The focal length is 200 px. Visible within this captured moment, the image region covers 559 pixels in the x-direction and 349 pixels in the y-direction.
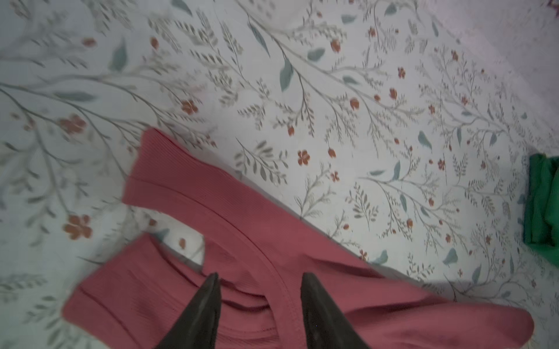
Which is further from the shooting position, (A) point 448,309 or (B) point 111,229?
(A) point 448,309

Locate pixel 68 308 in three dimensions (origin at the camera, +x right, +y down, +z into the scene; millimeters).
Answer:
(-140, 92, 141)

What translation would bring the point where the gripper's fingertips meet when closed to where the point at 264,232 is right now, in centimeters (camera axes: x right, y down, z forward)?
(0.2, 0.3, 9.6)

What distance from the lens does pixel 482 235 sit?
1.003 feet

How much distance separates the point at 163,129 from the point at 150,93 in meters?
0.033

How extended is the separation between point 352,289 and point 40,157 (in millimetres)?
300

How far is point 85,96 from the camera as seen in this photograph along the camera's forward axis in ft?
0.530

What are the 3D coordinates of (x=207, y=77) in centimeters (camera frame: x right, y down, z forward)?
(-5.6, -9.0, 19.5)

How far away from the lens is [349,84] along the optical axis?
25.4 centimetres

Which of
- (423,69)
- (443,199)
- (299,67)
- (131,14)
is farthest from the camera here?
(423,69)

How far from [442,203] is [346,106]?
201mm

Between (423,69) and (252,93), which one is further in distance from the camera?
(423,69)

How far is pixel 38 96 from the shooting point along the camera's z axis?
5.97 inches

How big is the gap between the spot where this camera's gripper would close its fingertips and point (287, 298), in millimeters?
117

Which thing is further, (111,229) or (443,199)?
(443,199)

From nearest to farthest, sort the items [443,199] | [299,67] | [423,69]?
[299,67] → [443,199] → [423,69]

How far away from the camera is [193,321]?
6.5 cm

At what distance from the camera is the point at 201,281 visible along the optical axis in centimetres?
16.8

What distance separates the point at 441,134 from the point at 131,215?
1.379ft

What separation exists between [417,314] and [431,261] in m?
0.078

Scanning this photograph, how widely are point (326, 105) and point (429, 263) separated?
24.2 cm

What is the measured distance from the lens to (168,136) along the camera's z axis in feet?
0.573

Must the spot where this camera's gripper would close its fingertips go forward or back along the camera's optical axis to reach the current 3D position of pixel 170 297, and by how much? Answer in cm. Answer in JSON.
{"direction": "forward", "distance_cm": 6.4}

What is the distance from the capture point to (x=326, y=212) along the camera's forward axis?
0.724 feet

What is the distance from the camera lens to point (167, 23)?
0.621ft

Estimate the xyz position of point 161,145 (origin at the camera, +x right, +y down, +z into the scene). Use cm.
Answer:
(-8.8, -2.2, 17.0)

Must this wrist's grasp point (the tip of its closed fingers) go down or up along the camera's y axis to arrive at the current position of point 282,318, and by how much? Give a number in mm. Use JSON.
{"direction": "down", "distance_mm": 79}
